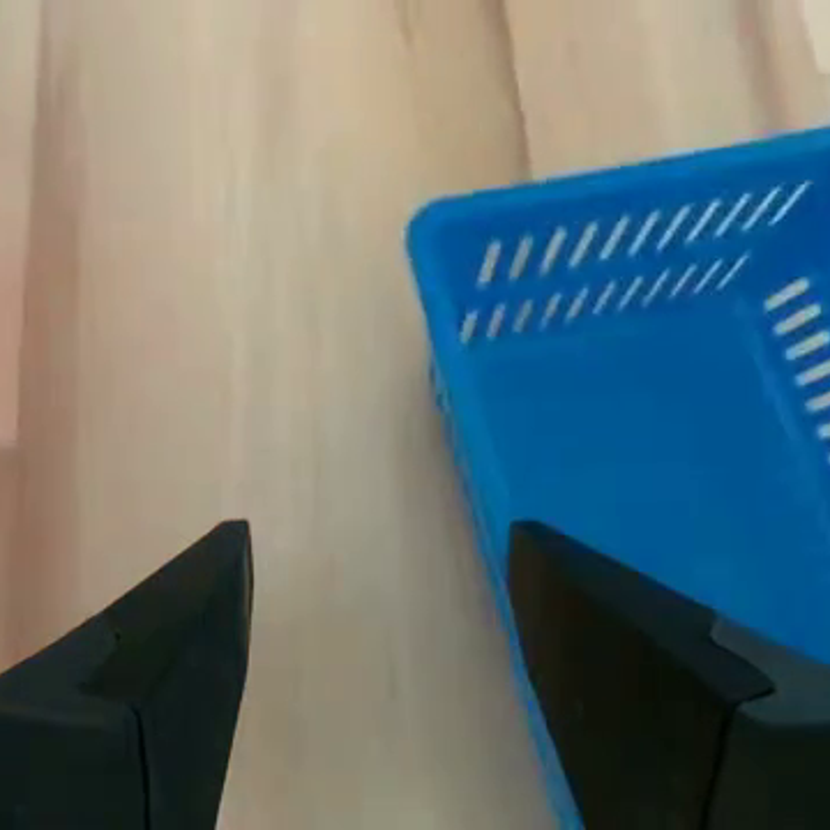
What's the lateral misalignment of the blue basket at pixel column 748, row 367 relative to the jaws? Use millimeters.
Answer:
right 102
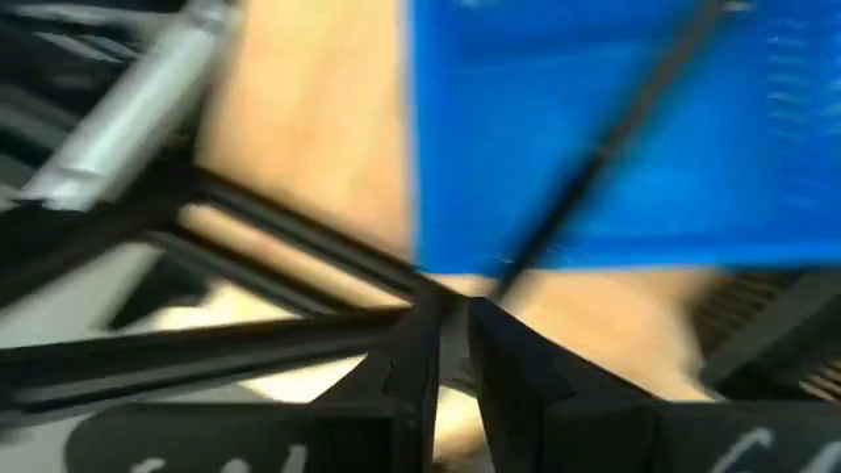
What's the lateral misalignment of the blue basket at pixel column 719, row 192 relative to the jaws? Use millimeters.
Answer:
right 152
